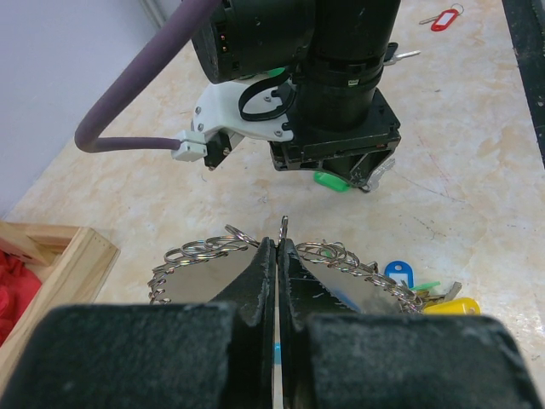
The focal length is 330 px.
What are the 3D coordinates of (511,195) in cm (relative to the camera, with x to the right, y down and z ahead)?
(20.7, -0.8, 29.0)

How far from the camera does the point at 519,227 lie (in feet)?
0.889

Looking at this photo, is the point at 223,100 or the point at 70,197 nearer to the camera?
the point at 223,100

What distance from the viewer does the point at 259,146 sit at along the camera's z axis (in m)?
0.435

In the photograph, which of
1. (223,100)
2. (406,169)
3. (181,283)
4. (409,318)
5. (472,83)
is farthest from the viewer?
(472,83)

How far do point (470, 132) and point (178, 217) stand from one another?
1.111 ft

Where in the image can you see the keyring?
[197, 253]

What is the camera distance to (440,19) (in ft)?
1.585

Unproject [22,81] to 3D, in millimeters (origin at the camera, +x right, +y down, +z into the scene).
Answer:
(-418, -203, 540)

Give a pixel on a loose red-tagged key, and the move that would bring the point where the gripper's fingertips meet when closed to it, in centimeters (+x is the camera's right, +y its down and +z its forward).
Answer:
(443, 19), offset (24.3, -29.1, 33.3)

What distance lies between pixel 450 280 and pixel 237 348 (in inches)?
10.45

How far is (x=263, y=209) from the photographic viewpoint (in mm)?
367

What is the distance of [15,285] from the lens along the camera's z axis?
366 millimetres

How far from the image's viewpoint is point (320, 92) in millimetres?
215

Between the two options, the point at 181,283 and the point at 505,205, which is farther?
the point at 505,205

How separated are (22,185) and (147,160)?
23.7 centimetres

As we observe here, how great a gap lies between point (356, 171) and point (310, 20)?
167 millimetres

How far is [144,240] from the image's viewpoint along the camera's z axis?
0.395 m

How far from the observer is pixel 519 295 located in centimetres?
24.2
